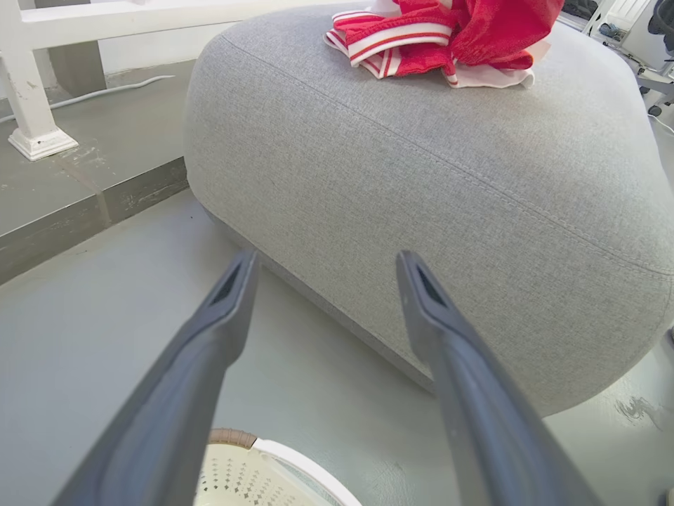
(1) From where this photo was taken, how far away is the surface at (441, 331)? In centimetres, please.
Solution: 7.8
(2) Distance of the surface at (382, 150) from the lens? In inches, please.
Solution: 11.8
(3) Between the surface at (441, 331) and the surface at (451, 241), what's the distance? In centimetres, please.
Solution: 23.2
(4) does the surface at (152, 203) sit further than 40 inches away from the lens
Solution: no
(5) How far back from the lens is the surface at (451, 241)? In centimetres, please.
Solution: 29.7
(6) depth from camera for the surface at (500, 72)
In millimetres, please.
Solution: 348
